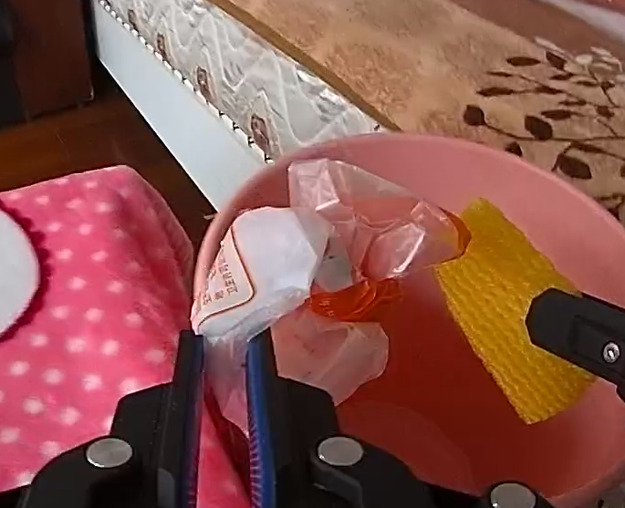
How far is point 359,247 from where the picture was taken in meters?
0.13

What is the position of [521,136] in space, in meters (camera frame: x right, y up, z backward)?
(0.150, 0.079, -0.373)

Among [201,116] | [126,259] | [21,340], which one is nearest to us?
[21,340]

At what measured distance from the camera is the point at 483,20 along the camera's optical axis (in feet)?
1.62

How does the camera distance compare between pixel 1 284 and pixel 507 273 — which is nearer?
pixel 507 273

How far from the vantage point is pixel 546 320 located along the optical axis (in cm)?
16.3

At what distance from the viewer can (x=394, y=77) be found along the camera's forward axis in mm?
438

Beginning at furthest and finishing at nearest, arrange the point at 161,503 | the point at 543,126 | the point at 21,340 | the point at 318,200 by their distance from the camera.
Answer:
the point at 543,126, the point at 21,340, the point at 318,200, the point at 161,503

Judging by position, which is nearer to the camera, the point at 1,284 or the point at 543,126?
the point at 1,284

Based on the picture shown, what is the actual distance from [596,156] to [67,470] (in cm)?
37.5

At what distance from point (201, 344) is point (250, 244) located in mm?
26

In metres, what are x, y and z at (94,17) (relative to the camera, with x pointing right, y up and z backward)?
(-0.487, 0.538, -1.130)

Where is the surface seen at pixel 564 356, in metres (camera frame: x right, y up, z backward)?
(0.076, -0.032, -0.156)

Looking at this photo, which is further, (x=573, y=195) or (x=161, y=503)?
(x=573, y=195)

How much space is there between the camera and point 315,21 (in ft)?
1.66

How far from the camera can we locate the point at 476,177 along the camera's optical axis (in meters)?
0.32

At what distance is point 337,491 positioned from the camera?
0.256 ft

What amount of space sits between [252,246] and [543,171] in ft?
0.75

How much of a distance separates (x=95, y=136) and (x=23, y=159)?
0.17 meters

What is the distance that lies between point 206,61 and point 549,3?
444 mm

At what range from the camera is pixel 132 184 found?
0.30 meters

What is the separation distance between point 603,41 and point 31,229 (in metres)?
0.53

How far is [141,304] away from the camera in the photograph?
0.24 meters
